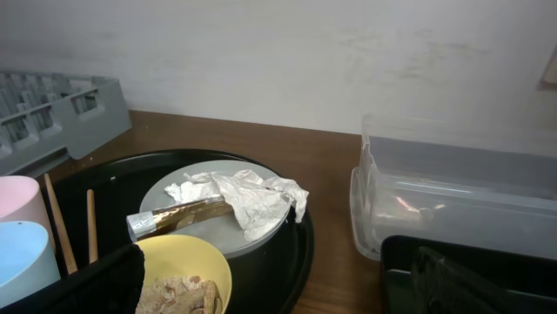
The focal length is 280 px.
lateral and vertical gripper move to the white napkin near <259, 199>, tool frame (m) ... left 0.020, down 0.106
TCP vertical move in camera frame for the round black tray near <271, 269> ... down
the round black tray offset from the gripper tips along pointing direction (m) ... 0.145
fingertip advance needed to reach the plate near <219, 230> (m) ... 0.199
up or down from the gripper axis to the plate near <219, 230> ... down
